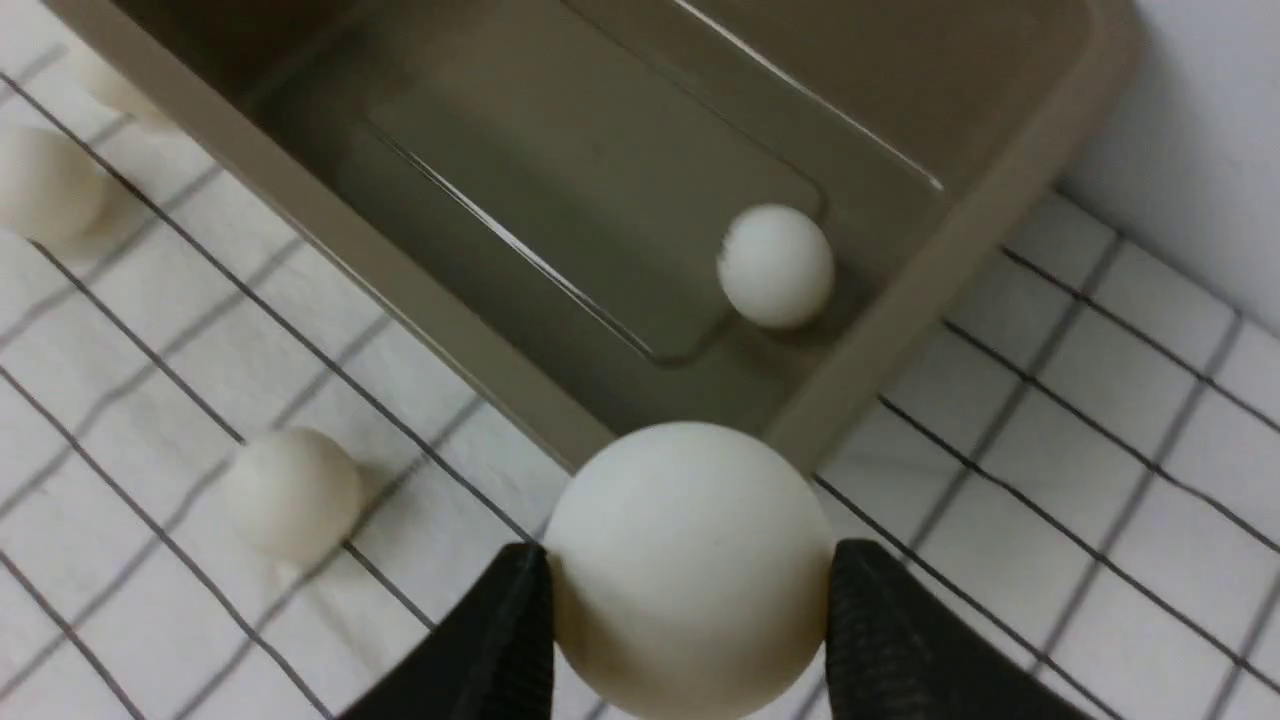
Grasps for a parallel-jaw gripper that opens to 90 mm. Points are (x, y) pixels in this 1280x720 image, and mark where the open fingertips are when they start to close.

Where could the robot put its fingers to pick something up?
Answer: [[236, 581], [371, 431]]

